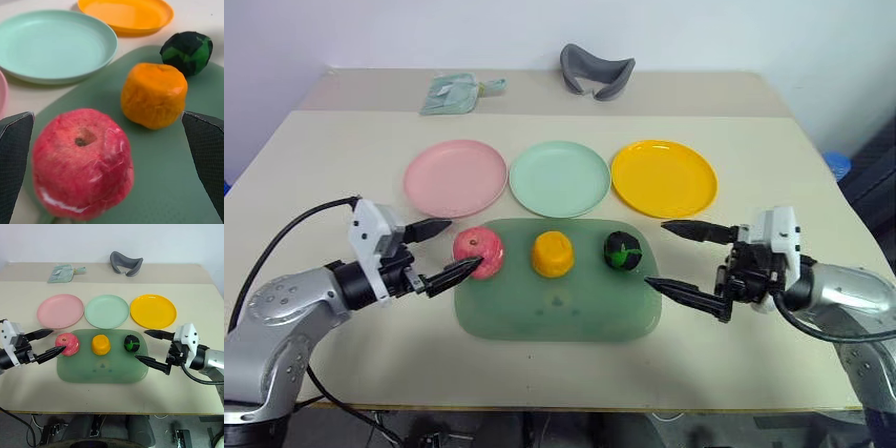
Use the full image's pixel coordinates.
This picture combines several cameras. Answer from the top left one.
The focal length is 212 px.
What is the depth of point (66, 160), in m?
0.125
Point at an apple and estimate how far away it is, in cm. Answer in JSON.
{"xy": [80, 170], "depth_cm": 12.2}
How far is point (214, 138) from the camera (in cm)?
7.6
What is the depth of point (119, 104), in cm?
25.2
